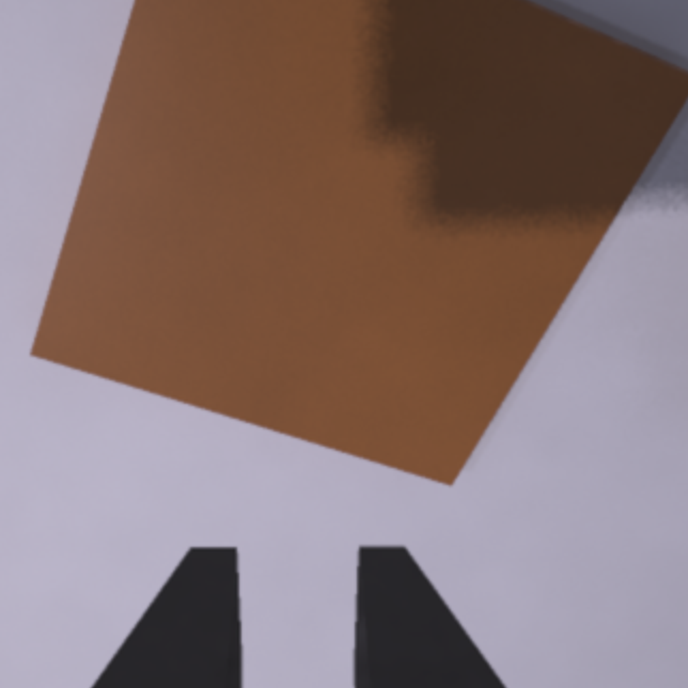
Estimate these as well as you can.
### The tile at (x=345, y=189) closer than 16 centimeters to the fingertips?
Yes.

